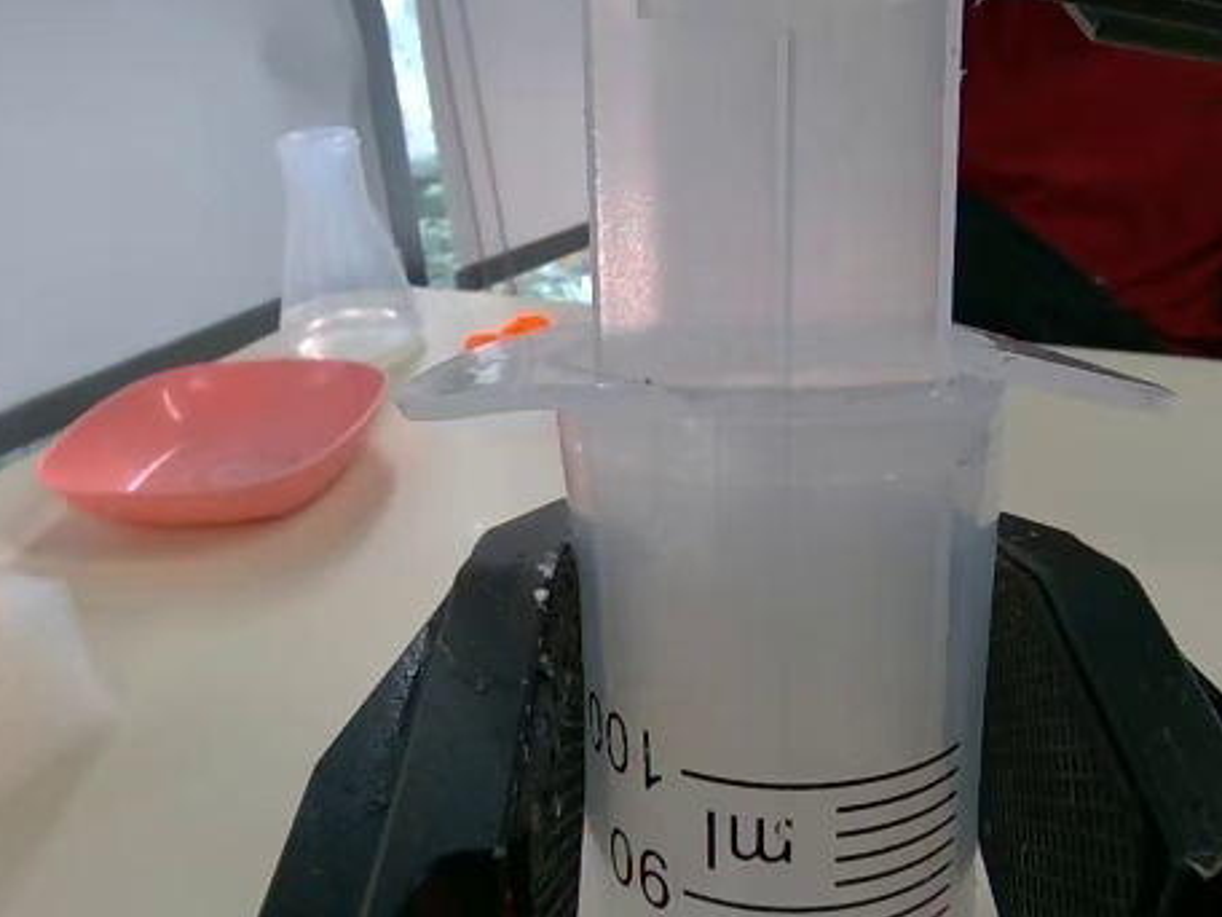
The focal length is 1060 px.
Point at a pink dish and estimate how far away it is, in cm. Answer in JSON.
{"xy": [213, 441], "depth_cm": 51.8}
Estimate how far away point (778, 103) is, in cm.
7.2
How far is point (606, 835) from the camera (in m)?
0.085
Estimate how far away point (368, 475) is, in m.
0.518
